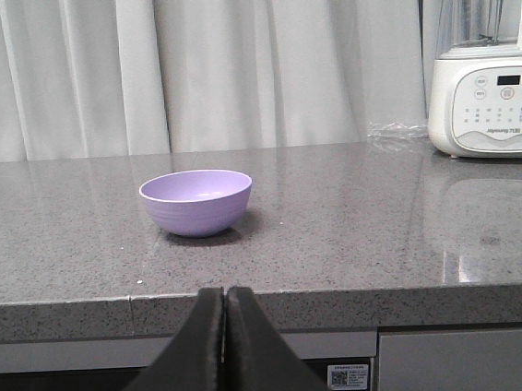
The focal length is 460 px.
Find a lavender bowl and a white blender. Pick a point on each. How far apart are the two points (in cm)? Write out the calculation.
Lavender bowl: at (191, 203), depth ≈ 47.3 cm
White blender: at (476, 101), depth ≈ 71.2 cm
Gap across the image ≈ 45.2 cm
Depth gap = 71.2 − 47.3 = 23.9 cm
Total distance = √(gap across the image² + depth gap²) = √(45.2² + 23.9²) = 51.1 cm
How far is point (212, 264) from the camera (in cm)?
46.1
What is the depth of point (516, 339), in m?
0.42
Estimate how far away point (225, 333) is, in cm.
10.1
